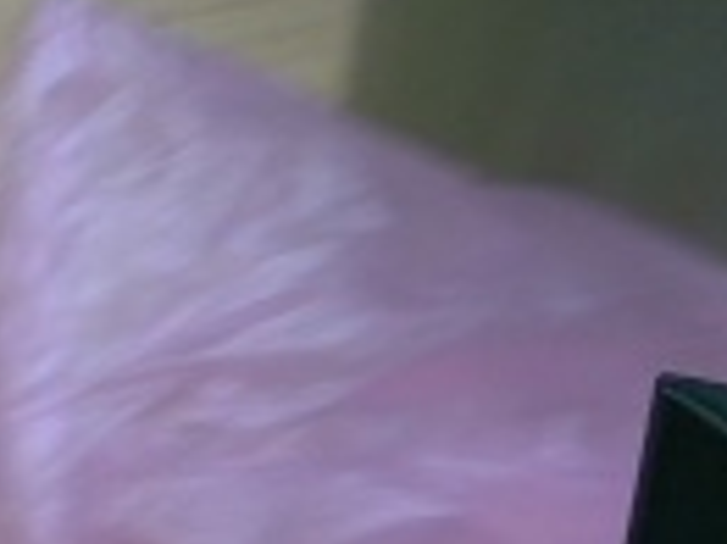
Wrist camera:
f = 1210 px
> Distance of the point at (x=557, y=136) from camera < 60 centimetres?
Yes.
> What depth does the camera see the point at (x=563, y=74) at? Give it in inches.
9.8 inches.
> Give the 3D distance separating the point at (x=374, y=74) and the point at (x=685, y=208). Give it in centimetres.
7.4 centimetres.
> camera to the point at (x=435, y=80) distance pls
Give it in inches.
10.7 inches.
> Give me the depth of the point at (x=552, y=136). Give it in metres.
0.259 metres.
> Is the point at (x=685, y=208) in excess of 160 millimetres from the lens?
Yes.
